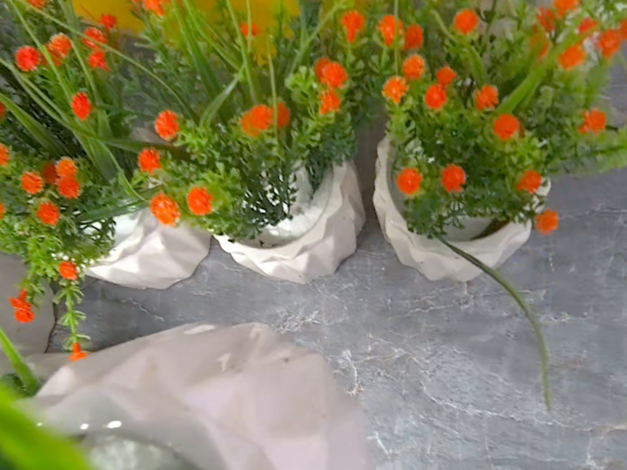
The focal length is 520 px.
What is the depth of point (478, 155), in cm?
20.2
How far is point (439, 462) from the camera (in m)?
0.319
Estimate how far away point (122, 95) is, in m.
0.217
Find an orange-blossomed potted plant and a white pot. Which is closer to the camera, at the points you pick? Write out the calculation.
Orange-blossomed potted plant: pixel (252, 81), depth ≈ 19.1 cm
White pot: pixel (302, 247), depth ≈ 26.8 cm
Depths: 19.1 < 26.8
Closer to the camera: orange-blossomed potted plant
